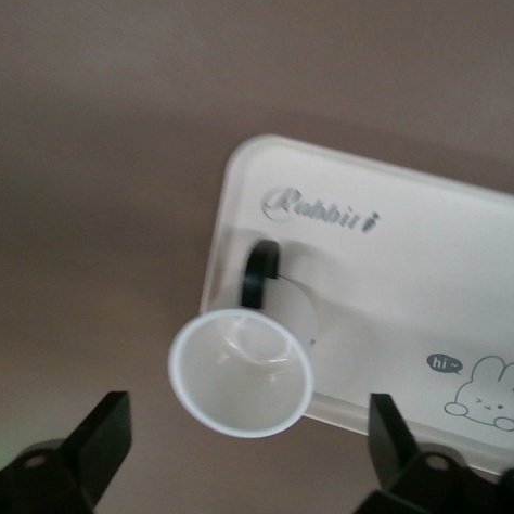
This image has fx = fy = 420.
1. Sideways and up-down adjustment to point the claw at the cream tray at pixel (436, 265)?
right by 0.13 m / up by 0.04 m
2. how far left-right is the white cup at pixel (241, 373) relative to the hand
left by 0.02 m
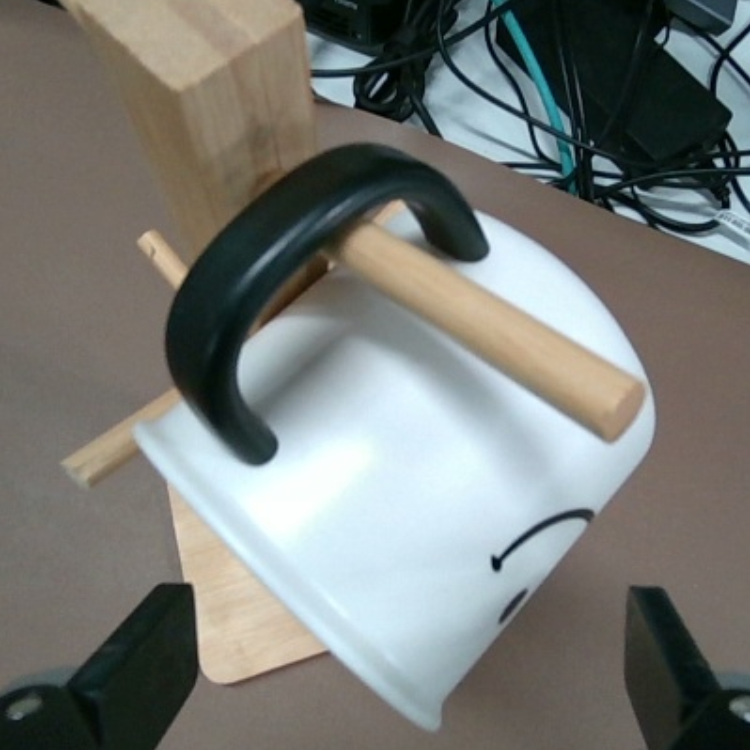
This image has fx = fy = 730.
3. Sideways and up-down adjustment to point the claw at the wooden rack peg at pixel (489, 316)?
right by 0.02 m / up by 0.07 m
